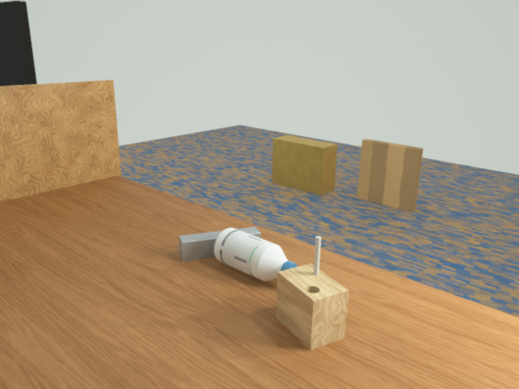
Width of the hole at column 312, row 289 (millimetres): 19
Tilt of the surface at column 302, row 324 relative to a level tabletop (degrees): 90
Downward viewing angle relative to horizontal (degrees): 18
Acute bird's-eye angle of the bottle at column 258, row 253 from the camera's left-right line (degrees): 42
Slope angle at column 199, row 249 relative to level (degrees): 90
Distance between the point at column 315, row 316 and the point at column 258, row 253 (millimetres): 192
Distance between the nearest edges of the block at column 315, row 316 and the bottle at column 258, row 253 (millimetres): 52
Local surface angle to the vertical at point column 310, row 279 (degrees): 89
